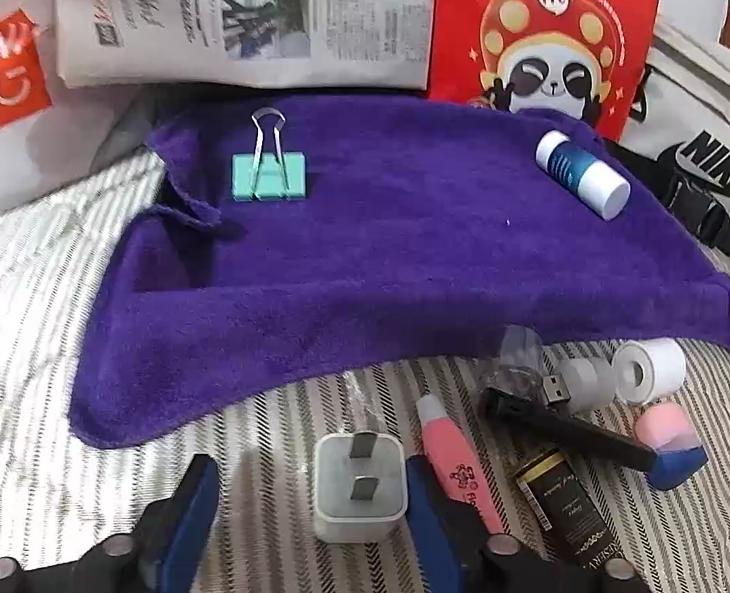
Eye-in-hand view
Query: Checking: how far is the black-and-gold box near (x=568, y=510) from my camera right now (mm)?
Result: 121 mm from the camera.
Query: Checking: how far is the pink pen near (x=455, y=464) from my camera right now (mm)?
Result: 129 mm from the camera.
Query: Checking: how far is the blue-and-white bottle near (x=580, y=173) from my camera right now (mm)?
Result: 272 mm from the camera.
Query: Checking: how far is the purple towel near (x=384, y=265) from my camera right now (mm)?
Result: 203 mm from the camera.
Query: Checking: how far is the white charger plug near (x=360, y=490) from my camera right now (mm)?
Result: 103 mm from the camera.
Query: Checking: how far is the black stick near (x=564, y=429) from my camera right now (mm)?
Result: 136 mm from the camera.
